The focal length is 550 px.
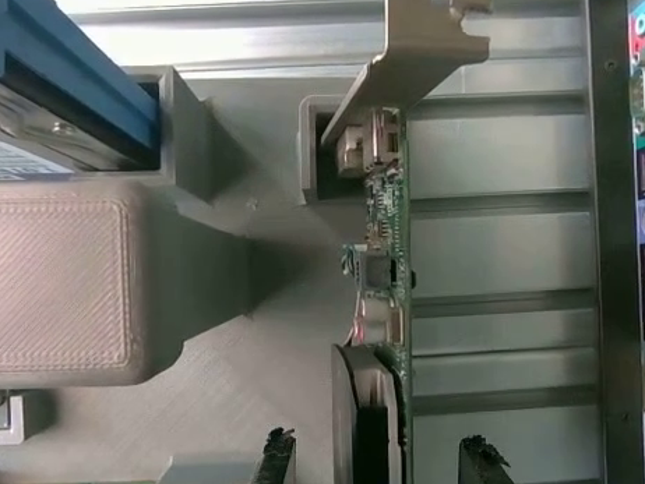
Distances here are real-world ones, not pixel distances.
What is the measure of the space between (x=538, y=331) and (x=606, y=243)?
0.043m

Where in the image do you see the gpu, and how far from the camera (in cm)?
[376, 360], 14.3 cm

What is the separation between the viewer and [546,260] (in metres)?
0.217

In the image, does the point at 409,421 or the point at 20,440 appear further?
the point at 20,440

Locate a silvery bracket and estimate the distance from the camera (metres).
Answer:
[418, 39], 0.095 metres

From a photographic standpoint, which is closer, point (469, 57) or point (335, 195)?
point (469, 57)

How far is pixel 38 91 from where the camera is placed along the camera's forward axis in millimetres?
116

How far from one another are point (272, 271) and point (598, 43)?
14.9 centimetres

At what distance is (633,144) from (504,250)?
6.0 cm

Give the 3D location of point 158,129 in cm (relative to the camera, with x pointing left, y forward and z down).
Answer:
(5.1, 17.8, -3.5)

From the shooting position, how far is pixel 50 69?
0.116m

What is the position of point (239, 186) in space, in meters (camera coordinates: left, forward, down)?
(0.032, 0.218, -0.021)

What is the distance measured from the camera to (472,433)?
0.215m

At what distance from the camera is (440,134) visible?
22.1 cm

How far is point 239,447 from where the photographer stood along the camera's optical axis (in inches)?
8.40

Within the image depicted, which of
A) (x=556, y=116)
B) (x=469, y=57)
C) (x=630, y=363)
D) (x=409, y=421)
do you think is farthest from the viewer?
(x=556, y=116)

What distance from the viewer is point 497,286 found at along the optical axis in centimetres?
21.7

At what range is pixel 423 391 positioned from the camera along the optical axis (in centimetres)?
21.7

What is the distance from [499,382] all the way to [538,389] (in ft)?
0.053
